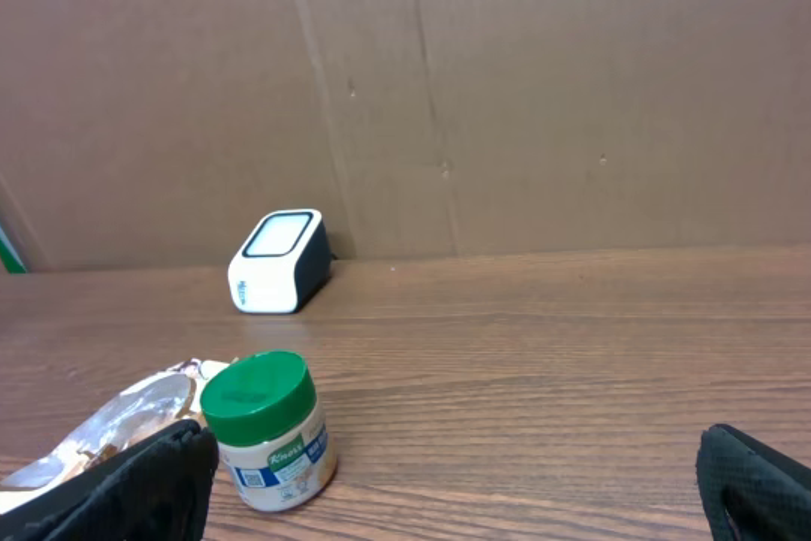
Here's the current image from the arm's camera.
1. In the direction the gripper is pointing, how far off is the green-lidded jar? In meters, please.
0.159 m from the fingertips.
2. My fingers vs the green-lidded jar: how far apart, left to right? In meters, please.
From here, 0.126 m left.
